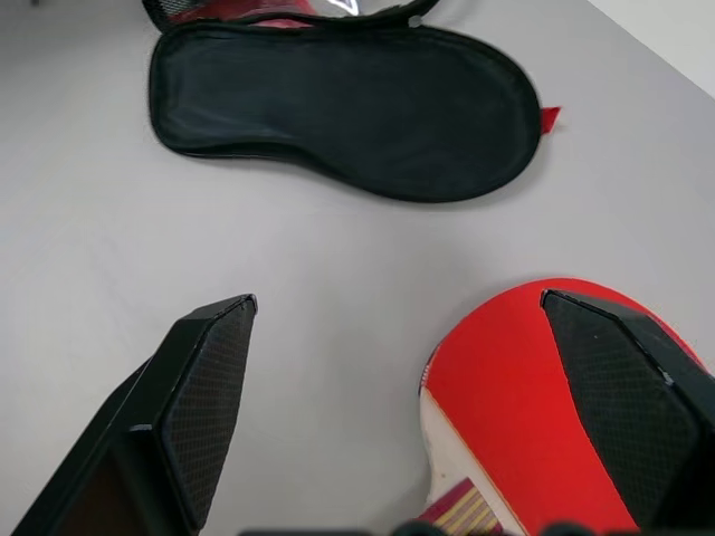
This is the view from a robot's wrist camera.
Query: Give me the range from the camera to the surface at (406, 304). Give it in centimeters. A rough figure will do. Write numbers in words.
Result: twenty-five centimetres
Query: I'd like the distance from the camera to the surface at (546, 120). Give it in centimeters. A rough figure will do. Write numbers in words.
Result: thirty-three centimetres
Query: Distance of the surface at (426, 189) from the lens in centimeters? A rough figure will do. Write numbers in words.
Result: twenty-eight centimetres
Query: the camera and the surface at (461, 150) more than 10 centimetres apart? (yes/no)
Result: yes
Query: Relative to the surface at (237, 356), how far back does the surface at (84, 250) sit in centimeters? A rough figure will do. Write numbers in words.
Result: fifteen centimetres
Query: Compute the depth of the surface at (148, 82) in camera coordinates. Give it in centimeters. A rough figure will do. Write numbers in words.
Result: thirty centimetres
